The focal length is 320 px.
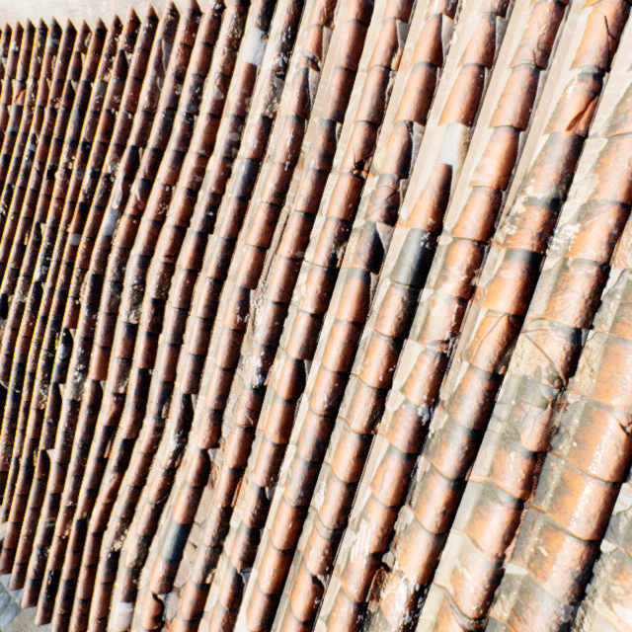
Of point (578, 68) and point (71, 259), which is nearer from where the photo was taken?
point (578, 68)

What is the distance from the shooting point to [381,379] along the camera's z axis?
1.30 m

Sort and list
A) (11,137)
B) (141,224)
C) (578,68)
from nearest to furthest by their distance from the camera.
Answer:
1. (578,68)
2. (141,224)
3. (11,137)

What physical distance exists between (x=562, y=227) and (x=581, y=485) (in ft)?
2.85

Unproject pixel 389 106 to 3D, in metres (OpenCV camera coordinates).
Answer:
(0.32, -0.92, 1.38)

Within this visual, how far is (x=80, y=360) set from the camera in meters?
2.13

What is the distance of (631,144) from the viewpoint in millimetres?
1007

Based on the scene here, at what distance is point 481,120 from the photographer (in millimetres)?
1233

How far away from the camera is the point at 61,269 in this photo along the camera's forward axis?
2236mm

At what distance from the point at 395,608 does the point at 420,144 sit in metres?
1.89

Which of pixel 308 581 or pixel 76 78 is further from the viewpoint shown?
pixel 76 78

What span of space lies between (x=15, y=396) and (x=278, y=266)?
8.37ft

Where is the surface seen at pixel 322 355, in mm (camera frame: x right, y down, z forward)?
(30, 185, 1459)

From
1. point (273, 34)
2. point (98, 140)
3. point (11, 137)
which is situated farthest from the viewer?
point (11, 137)

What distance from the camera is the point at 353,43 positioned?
55.7 inches

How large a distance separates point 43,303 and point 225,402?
1774 millimetres

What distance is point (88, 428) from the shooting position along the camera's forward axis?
207cm

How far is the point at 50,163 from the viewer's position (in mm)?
2385

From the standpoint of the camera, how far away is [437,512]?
1203 mm

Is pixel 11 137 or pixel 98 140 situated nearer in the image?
pixel 98 140

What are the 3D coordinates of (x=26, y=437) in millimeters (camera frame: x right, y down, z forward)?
(-2132, 897, 2324)

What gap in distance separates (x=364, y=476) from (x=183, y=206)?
1.69 m

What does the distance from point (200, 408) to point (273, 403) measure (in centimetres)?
47
